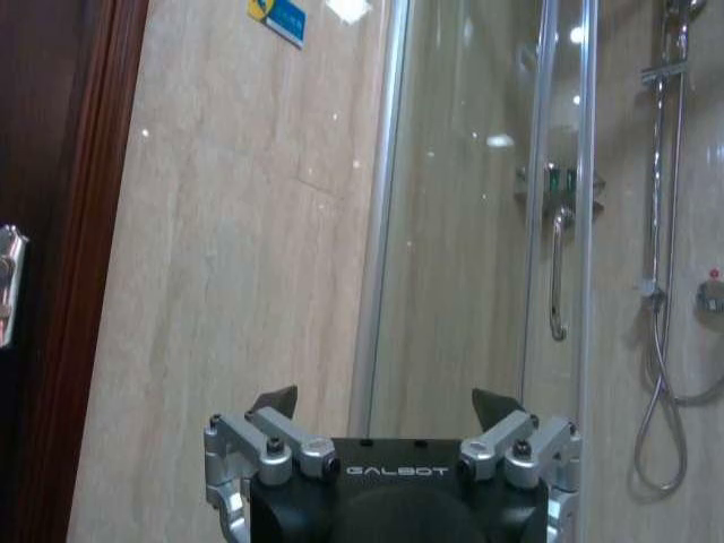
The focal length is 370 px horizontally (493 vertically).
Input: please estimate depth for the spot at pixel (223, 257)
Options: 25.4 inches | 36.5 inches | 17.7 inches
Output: 25.4 inches
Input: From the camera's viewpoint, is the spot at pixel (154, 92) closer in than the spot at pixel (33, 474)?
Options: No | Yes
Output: No
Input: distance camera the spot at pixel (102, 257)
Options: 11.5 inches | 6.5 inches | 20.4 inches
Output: 20.4 inches
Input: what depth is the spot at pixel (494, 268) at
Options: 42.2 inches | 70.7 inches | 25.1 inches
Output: 25.1 inches
